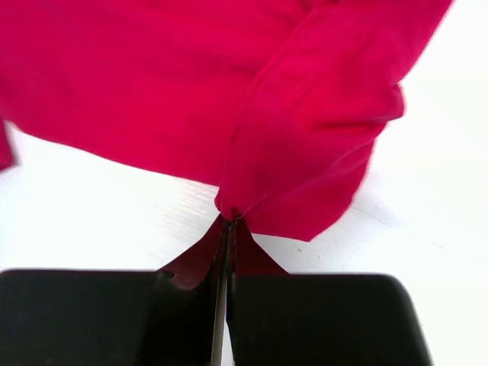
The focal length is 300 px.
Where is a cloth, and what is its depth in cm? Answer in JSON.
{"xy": [263, 99], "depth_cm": 18.7}
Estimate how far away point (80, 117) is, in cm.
20.5
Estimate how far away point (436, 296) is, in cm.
20.4
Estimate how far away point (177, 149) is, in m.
0.204
